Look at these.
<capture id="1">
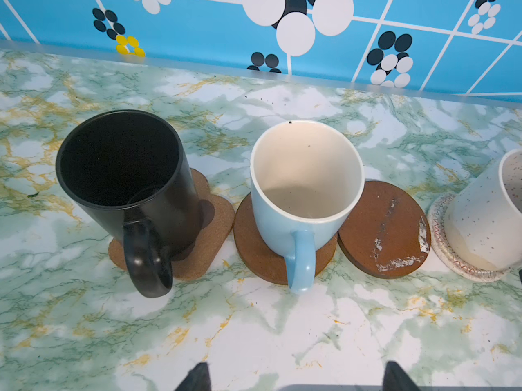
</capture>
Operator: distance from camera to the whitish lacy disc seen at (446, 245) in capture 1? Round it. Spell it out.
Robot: thirty-one centimetres
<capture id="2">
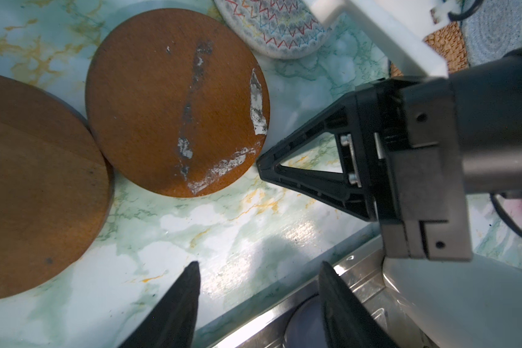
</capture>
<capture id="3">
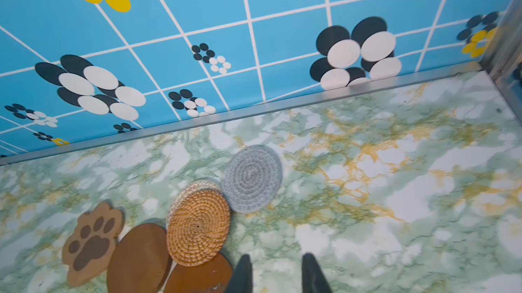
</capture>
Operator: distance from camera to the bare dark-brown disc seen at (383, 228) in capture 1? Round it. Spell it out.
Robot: thirty centimetres
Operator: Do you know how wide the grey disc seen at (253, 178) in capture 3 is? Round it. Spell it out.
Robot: eleven centimetres
